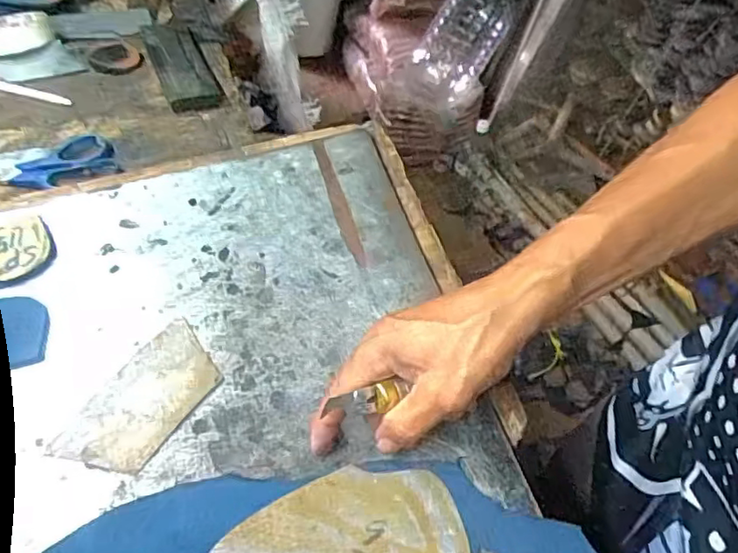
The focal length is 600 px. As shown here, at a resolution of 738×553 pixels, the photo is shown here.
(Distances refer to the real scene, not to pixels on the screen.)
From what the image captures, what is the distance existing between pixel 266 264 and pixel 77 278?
0.141m

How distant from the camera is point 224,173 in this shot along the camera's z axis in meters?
0.509

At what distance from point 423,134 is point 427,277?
1.382m

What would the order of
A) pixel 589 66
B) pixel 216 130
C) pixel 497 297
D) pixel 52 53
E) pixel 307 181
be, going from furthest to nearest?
pixel 589 66 → pixel 52 53 → pixel 216 130 → pixel 307 181 → pixel 497 297

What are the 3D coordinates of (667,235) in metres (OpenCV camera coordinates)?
(0.167, -0.023, 0.334)

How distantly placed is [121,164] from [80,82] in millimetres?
151

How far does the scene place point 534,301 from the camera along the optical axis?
322 mm

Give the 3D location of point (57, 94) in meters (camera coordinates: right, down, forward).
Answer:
(-0.319, -0.186, 0.612)

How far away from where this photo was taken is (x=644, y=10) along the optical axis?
1.506 metres

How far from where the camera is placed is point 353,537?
34.5 centimetres

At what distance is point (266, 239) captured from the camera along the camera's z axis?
0.474 metres

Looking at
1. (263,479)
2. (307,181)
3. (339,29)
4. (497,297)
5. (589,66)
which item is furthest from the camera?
(339,29)

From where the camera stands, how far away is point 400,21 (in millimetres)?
1868

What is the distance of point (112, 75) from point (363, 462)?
0.504m

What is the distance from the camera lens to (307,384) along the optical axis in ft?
1.327

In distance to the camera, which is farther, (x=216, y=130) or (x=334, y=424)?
(x=216, y=130)

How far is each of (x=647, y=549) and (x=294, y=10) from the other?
0.950 m

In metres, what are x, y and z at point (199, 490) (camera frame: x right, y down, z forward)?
(-0.102, 0.128, 0.359)

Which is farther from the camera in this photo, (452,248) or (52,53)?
(452,248)

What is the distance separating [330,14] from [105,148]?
172.6 centimetres

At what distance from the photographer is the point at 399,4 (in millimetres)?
1850

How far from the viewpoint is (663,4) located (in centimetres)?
145.2

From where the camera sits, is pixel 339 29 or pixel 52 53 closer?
pixel 52 53
